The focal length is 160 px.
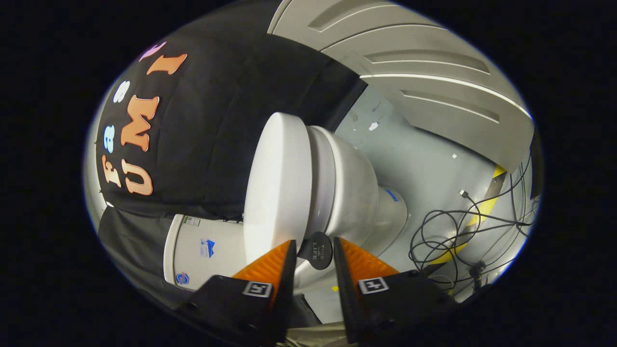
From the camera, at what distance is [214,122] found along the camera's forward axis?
2.311 ft

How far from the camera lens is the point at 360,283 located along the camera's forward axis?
0.063m

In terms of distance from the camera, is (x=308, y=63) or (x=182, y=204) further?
(x=182, y=204)

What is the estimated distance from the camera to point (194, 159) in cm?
78.7

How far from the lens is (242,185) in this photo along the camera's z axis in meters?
1.094

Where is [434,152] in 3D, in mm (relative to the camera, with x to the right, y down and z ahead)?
(440, -116, 439)

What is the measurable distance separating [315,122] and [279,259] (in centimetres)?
101.4

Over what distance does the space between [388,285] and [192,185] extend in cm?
122.7

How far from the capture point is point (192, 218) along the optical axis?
441 millimetres

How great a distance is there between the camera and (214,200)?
1069 mm

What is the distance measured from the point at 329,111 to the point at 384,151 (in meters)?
0.542

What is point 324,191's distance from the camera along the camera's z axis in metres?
0.166

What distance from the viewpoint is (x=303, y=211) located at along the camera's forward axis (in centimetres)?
15.0

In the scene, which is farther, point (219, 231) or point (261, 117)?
point (261, 117)

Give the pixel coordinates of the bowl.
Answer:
(349, 193)

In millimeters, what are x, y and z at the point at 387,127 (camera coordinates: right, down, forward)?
(342, -275, 635)

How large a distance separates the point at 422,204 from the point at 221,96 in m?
1.076
